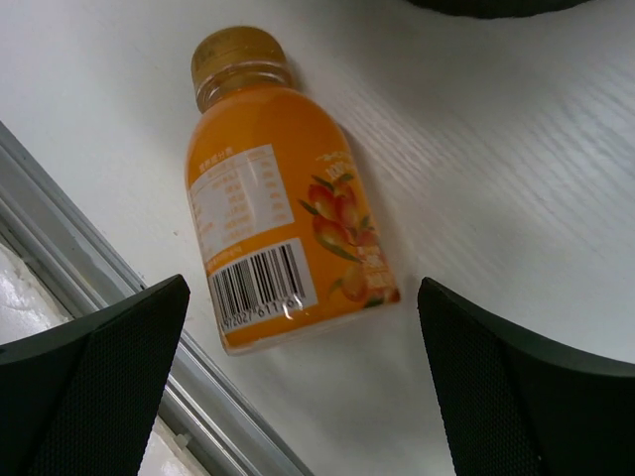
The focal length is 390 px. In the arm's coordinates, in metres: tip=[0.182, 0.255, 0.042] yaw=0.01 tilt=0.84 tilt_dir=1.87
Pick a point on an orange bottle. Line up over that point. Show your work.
Orange bottle: pixel (273, 228)
Where the gripper would land: (301, 287)
Error right in the picture ~ 0.004 m
Error up in the picture ~ 0.024 m
Picture right, in the arm's axes = (cos(yaw), sin(yaw)) = (cos(0.01), sin(0.01)) = (1.000, 0.010)
Picture up, in the arm's axes = (-sin(yaw), cos(yaw)) = (-0.010, 1.000)
Move = error right * picture right + error up * picture up = 0.004 * (1.000, 0.010) + 0.024 * (-0.010, 1.000) = (0.004, 0.024) m
New position = tip + move = (0.182, 0.255) + (0.004, 0.024) = (0.186, 0.279) m
Length of the move = sqrt(0.004**2 + 0.024**2) = 0.024 m
Lined up before the move (within 0.02 m)? 0.024 >= 0.02, so no
